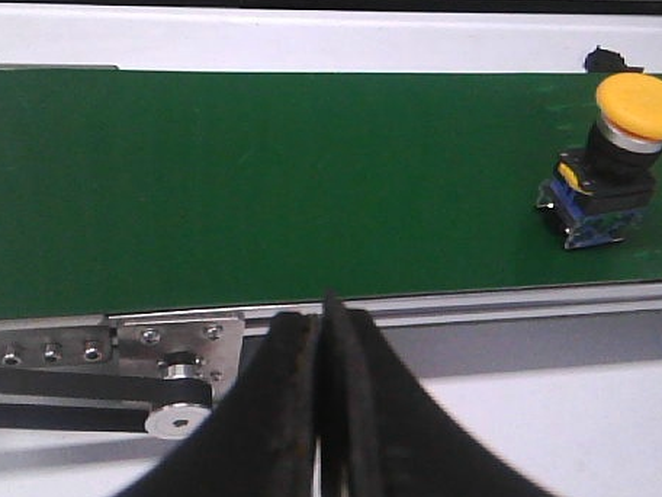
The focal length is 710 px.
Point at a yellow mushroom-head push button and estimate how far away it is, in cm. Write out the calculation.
Location: (597, 195)
Edges: (564, 247), (661, 80)
Apparent size = sqrt((661 - 564)^2 + (247 - 80)^2) = 193 px
Actual size ≈ 8.1 cm
Distance from the camera = focal length * actual size / apparent size = 710 * 8.1 / 193 = 29.8 cm
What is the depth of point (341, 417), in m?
0.102
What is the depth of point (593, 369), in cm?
36.3
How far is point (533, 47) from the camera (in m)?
0.563
